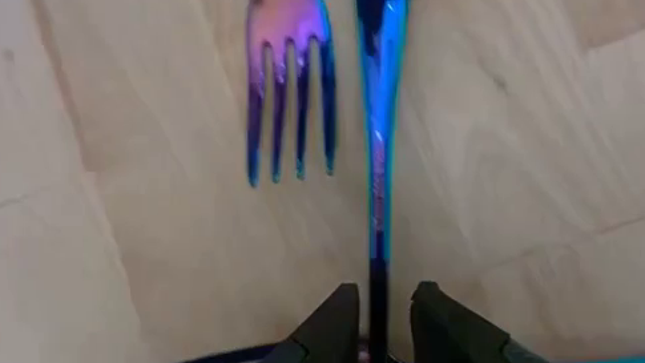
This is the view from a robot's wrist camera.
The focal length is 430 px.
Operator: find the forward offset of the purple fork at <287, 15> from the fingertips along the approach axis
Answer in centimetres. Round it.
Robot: About 4 centimetres, forward only.
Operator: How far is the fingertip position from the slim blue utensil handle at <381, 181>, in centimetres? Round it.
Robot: Estimated at 3 centimetres.
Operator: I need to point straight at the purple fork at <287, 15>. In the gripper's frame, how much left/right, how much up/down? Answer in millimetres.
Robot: The gripper should go 26 millimetres left and 68 millimetres up.
